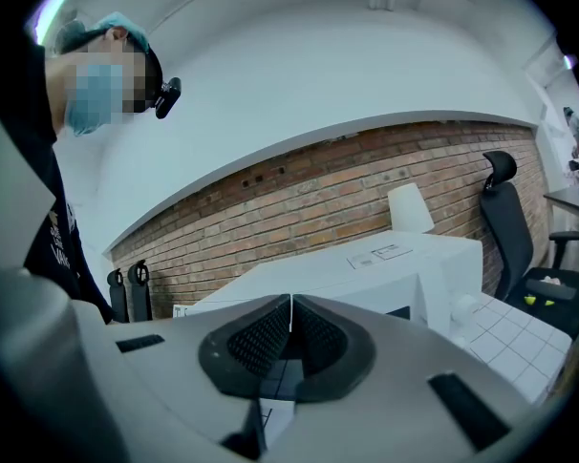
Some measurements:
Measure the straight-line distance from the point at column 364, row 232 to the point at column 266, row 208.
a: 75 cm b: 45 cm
b: 45 cm
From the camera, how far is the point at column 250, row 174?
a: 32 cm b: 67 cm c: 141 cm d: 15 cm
b: 67 cm
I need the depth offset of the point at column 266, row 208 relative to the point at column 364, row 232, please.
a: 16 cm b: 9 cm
b: 9 cm
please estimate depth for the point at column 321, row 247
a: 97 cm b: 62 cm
b: 62 cm
